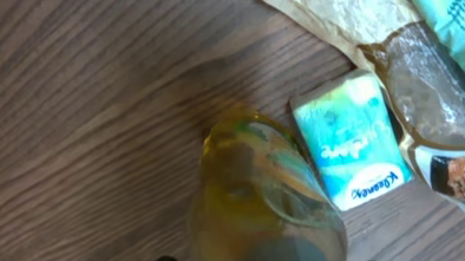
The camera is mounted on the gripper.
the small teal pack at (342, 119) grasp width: 0.048 m
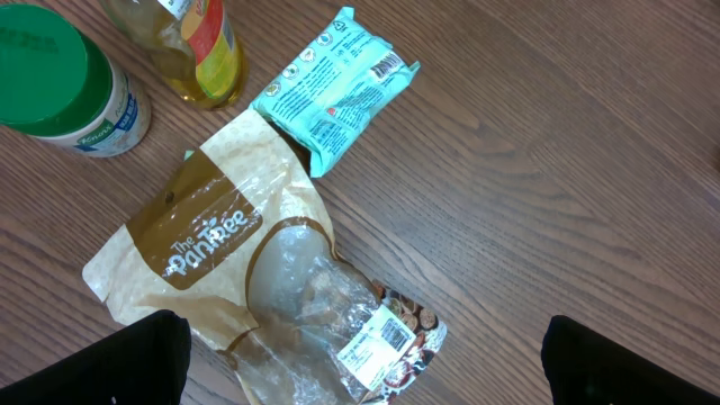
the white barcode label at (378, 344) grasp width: 0.049 m
